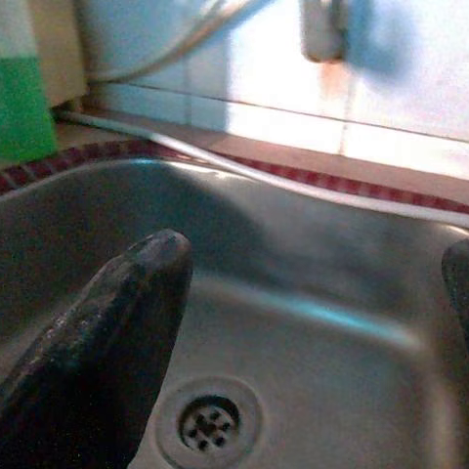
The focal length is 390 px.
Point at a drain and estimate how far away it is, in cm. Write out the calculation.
Location: (208, 420)
Edge pixels: (155, 423), (260, 423)
Apparent size = 260 - 155 = 105 px
Real size: about 8.3 cm
Distance from the camera = focal length * real size / apparent size = 390 * 8.3 / 105 = 30.8 cm
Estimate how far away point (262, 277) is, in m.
0.414
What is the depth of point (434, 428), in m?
0.304
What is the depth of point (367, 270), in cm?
36.6
